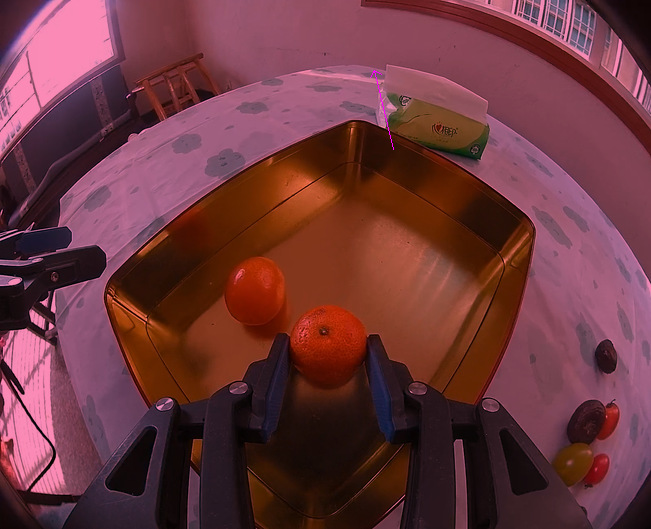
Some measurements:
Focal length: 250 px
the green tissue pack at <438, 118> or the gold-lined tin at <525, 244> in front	the gold-lined tin
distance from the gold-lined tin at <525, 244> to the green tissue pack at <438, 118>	18 centimeters
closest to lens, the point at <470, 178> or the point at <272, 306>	the point at <272, 306>
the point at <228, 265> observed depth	17 centimeters
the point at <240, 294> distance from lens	13 centimeters
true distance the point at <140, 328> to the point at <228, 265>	8 centimeters
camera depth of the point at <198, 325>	14 centimeters
